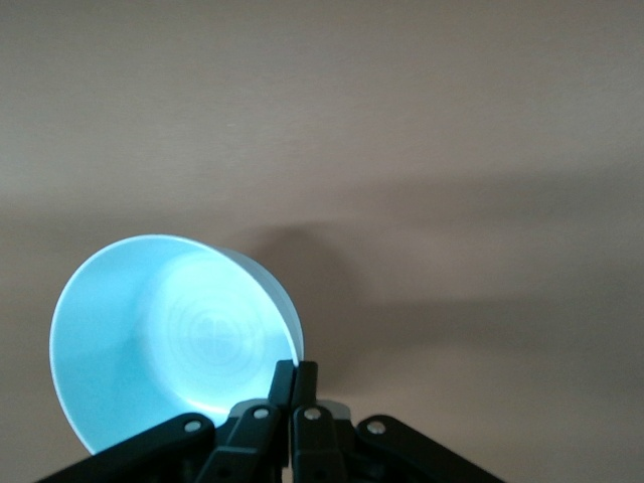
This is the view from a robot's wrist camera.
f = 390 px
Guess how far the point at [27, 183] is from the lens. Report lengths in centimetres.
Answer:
27.7 cm.
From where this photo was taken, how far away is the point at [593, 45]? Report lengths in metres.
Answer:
0.207 m.
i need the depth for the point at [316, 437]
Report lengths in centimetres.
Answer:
10.5 cm.
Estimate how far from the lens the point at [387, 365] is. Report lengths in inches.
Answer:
10.2 in.
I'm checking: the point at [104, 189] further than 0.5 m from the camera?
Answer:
No.
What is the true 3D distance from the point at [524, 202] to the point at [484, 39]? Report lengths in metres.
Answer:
0.095 m.
